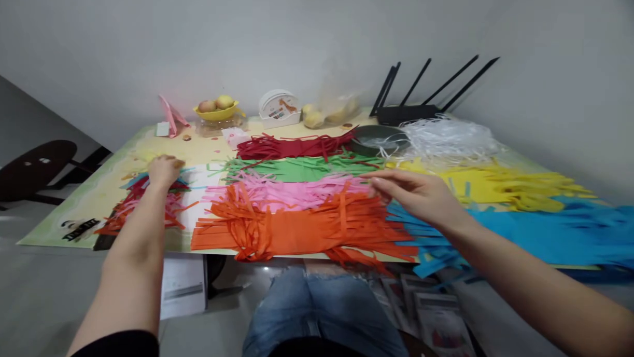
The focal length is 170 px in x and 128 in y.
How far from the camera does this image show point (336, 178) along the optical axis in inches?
19.96

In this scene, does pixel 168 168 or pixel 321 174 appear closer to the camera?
pixel 168 168

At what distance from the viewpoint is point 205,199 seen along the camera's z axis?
16.17 inches

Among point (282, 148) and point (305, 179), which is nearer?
point (305, 179)

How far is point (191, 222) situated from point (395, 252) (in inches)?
18.67

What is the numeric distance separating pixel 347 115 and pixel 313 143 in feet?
0.782

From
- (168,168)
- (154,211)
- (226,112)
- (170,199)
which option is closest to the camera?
(154,211)

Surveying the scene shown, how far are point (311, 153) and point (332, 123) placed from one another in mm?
227

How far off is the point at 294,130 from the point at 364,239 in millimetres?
580

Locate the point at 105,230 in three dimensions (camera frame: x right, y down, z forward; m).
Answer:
(-0.538, 0.189, 0.275)

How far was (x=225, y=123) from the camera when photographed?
70.4 centimetres

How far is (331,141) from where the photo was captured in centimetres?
64.9

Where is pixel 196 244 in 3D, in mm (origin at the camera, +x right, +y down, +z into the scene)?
(-276, 215, 330)

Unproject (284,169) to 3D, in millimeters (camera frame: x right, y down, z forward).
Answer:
(-99, -40, 534)

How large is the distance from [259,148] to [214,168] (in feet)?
0.634

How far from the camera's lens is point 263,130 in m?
0.706

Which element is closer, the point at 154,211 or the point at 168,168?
the point at 154,211

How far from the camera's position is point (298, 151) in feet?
1.994

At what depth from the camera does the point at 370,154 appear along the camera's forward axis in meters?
0.621

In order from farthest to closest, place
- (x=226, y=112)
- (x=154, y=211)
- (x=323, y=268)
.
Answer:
(x=226, y=112), (x=323, y=268), (x=154, y=211)

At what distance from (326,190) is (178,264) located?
2.166 feet

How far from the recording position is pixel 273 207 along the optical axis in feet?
1.416

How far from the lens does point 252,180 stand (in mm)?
446
